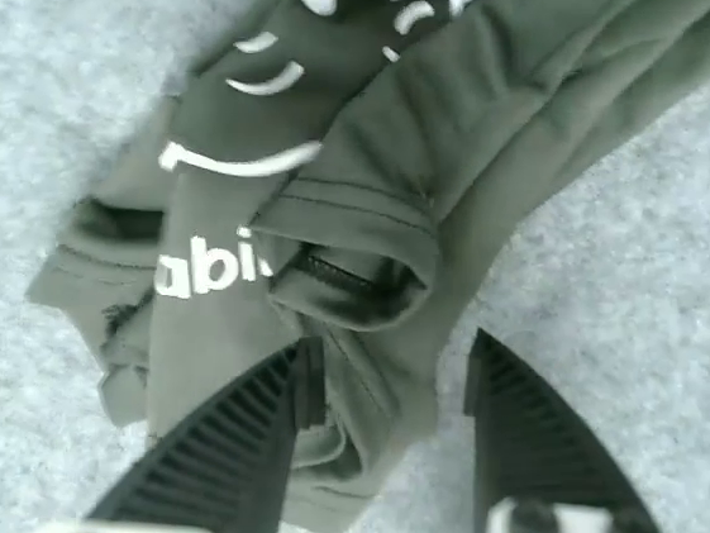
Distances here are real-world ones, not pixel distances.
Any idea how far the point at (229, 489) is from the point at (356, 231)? Approx. 0.084 m
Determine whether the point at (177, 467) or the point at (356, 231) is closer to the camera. The point at (177, 467)
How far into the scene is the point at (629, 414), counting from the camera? Approx. 0.215 m
